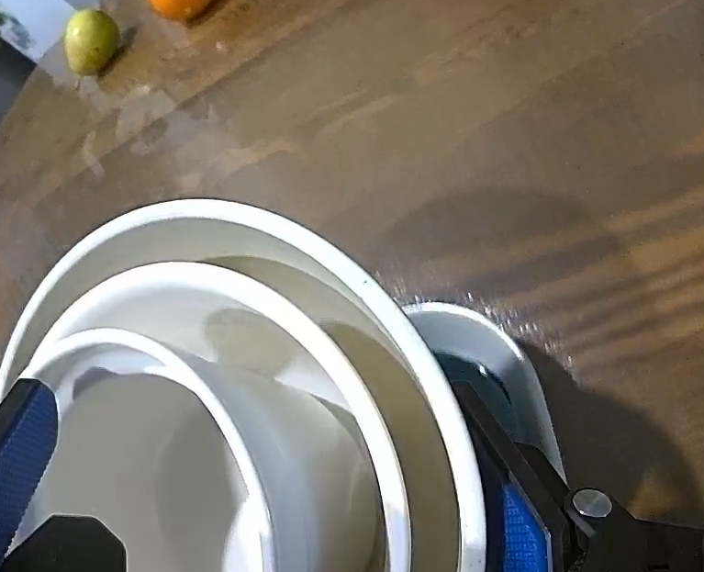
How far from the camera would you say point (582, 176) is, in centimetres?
The camera is 20 centimetres from point (582, 176).

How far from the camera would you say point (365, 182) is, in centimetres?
The camera is 25 centimetres from point (365, 182).

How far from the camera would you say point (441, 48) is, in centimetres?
The camera is 26 centimetres from point (441, 48).

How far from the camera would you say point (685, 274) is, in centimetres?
The camera is 17 centimetres from point (685, 274).

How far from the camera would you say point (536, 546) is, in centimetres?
The camera is 8 centimetres from point (536, 546).

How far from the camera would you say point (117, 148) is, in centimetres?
The camera is 39 centimetres from point (117, 148).

